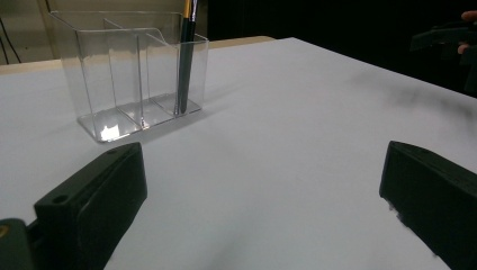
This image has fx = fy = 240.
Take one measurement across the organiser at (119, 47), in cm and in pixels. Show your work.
Actual size ≈ 13.2 cm
Opposite edges: (66, 76), (205, 76)
Size in pixels = 205 − 66 = 139 px
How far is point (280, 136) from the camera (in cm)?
28.9
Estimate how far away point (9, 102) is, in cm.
25.6
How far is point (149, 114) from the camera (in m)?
0.25
